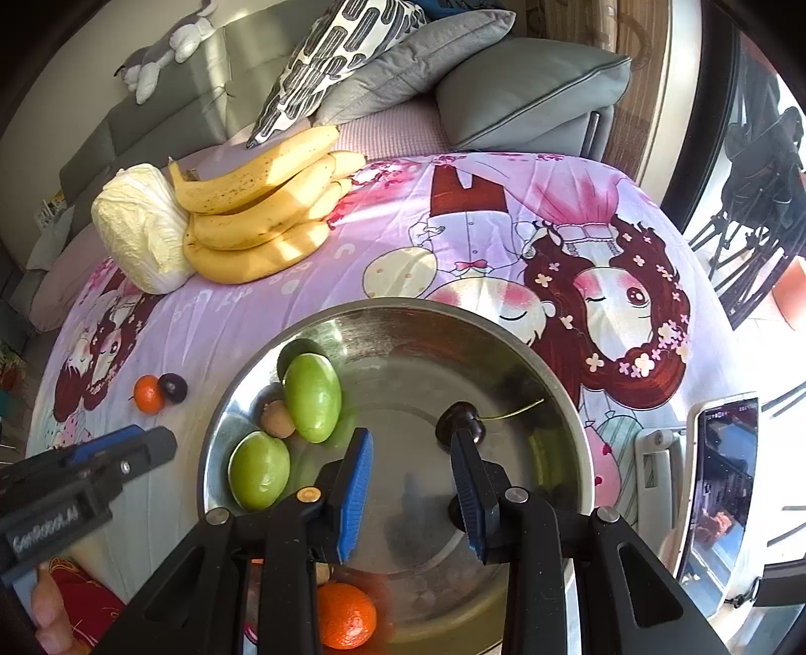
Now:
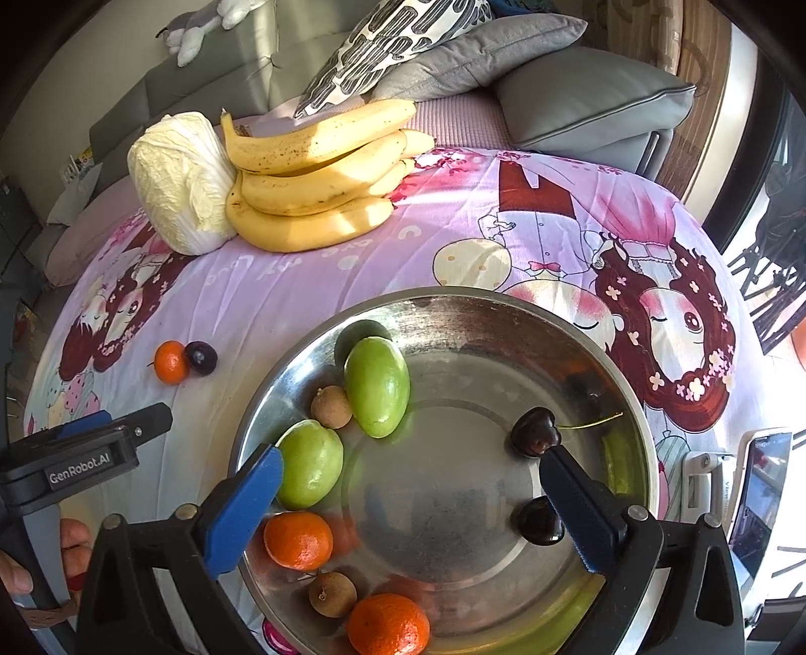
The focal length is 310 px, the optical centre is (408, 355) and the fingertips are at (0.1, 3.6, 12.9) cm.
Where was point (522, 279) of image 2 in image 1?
[446, 281]
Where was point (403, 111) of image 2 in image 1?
[327, 137]
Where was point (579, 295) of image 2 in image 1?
[505, 287]
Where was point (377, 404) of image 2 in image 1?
[309, 413]
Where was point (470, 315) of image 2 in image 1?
[391, 323]
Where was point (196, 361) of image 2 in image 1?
[169, 391]
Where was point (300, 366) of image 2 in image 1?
[249, 386]
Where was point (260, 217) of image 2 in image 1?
[213, 254]
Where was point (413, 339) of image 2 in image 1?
[345, 351]
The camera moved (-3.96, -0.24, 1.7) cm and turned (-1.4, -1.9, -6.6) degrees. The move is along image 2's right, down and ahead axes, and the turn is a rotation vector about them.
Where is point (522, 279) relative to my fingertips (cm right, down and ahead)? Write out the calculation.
Same point in image 1: (446, 281)
Lens distortion: too large to triangulate
Estimated depth: about 21.3 cm
Right of the camera: about 8.4 cm
Down from the camera: about -5.6 cm
From the fingertips = (right, down, depth) - fingertips = (8.4, -5.6, 21.3) - (0.1, 3.6, 12.9) = (8.3, -9.2, 8.4) cm
Would the fingertips close on that exact spot? no
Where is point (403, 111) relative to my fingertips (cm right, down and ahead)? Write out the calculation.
Same point in image 1: (327, 137)
Lens distortion: too large to triangulate
Estimated depth: about 20.7 cm
Right of the camera: about -0.4 cm
Down from the camera: about -21.1 cm
From the fingertips = (right, down, depth) - fingertips = (-0.4, -21.1, 20.7) - (0.1, 3.6, 12.9) = (-0.5, -24.7, 7.8) cm
Would the fingertips close on that exact spot? no
